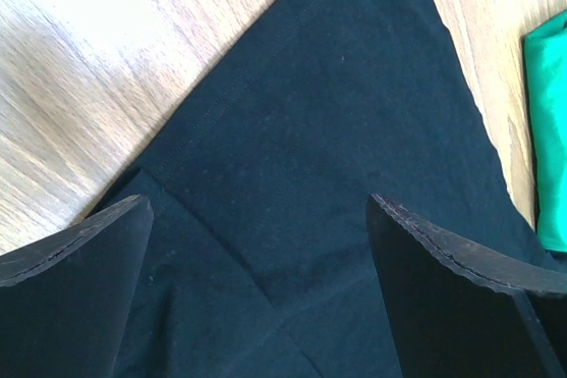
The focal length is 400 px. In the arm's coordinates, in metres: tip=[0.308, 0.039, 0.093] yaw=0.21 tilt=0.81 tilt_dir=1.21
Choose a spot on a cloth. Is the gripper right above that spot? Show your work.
Cloth: pixel (559, 49)
Spot straight below the gripper: (189, 160)
Error right in the image ≈ 0.308 m
Error up in the image ≈ 0.062 m
Image right, in the arm's axes = (cos(yaw), sin(yaw)) = (cos(0.21), sin(0.21)) = (0.978, 0.208)
Image up, in the arm's axes = (-sin(yaw), cos(yaw)) = (-0.208, 0.978)
Move = error right × image right + error up × image up = 0.308 × (0.978, 0.208) + 0.062 × (-0.208, 0.978) = (0.288, 0.125) m
Target = tip + move = (0.308, 0.039) + (0.288, 0.125) = (0.596, 0.164) m
Length of the move = √(0.288² + 0.125²) = 0.314 m
Lined up (within 0.02 m)? 0.314 ≥ 0.02, so no
